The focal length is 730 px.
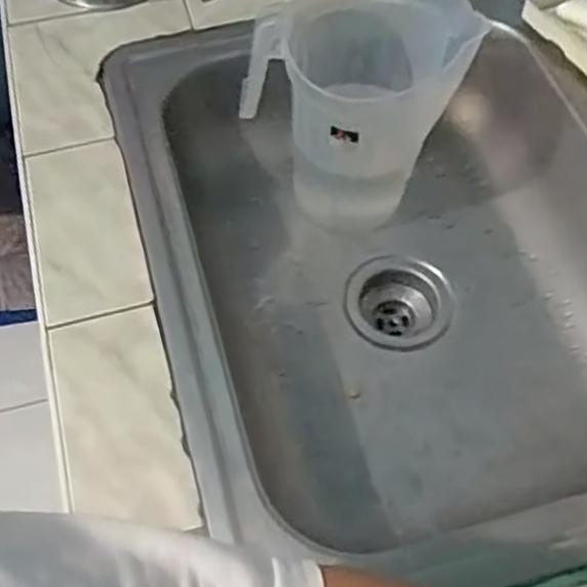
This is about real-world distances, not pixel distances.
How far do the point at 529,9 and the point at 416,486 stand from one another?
20.15 inches

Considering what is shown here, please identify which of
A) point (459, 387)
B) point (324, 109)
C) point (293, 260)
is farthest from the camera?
point (293, 260)

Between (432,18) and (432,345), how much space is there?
1.134 ft

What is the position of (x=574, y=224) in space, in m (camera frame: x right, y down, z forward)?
(0.293, -0.072, 0.766)

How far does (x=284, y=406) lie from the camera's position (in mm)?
709

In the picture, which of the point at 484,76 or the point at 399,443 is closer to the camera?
the point at 399,443

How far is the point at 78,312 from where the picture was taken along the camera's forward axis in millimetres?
610

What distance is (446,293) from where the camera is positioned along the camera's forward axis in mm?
773

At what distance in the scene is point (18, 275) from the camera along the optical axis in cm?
145.0

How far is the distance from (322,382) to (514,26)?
0.456m

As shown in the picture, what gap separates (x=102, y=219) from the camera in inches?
26.06

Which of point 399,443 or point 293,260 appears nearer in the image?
point 399,443

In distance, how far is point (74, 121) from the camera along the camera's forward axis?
0.717m

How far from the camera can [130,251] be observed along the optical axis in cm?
64.7

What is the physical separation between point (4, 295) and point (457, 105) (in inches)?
38.47

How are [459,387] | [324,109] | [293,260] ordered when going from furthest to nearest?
[293,260], [459,387], [324,109]

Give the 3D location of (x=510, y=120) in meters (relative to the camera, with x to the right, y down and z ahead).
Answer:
(0.246, -0.195, 0.834)

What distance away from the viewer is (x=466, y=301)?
76.9cm

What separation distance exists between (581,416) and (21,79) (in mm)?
647

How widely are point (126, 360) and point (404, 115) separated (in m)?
0.324

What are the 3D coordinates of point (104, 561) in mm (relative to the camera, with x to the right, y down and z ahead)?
(-69, 98, 261)

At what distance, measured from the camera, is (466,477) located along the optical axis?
0.683 metres

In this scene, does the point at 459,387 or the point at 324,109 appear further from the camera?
the point at 459,387
